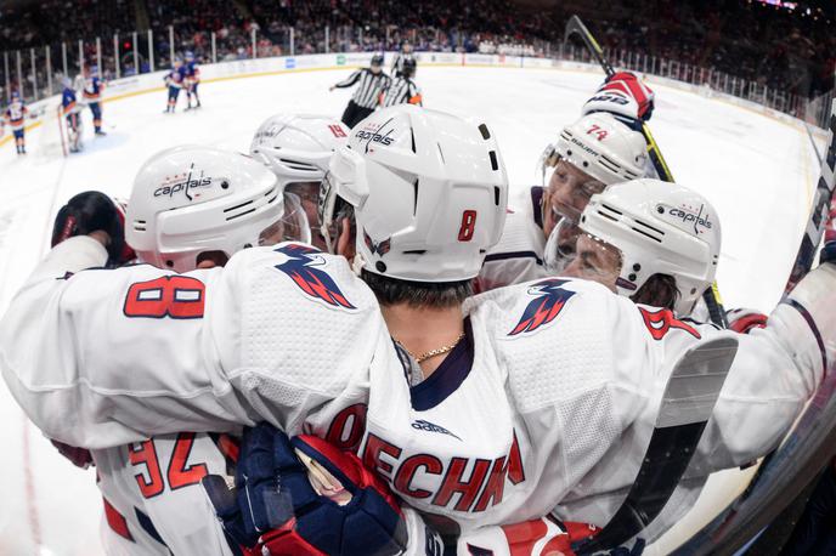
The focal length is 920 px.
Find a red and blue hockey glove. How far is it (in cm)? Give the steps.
Pixel: (92, 221)
Opposite edges: (62, 206), (135, 255)
Size in pixels = sqrt((135 - 62)^2 + (255 - 206)^2) = 88 px
True size: about 15.8 cm
Depth = focal length * true size / size in pixels = 920 * 15.8 / 88 = 165.2 cm
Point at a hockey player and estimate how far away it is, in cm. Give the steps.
Pixel: (571, 180)
Opposite edges: (486, 289), (644, 88)
Size in pixels = sqrt((644 - 486)^2 + (289 - 88)^2) = 256 px
True size: about 62.4 cm
Depth = focal length * true size / size in pixels = 920 * 62.4 / 256 = 224.2 cm
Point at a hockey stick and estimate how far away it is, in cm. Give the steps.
Pixel: (651, 152)
Opposite edges: (576, 16), (727, 327)
Size in pixels = sqrt((727 - 576)^2 + (327 - 16)^2) = 346 px
True size: about 93.0 cm
Depth = focal length * true size / size in pixels = 920 * 93.0 / 346 = 247.3 cm
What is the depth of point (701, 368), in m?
1.064
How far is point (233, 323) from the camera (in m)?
1.142
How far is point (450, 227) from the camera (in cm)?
128.9
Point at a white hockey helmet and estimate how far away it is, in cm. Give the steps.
Pixel: (419, 192)
Opposite edges: (349, 139), (490, 245)
Size in pixels = sqrt((490 - 349)^2 + (245 - 139)^2) = 176 px
True size: about 24.9 cm
Depth = focal length * true size / size in pixels = 920 * 24.9 / 176 = 130.2 cm
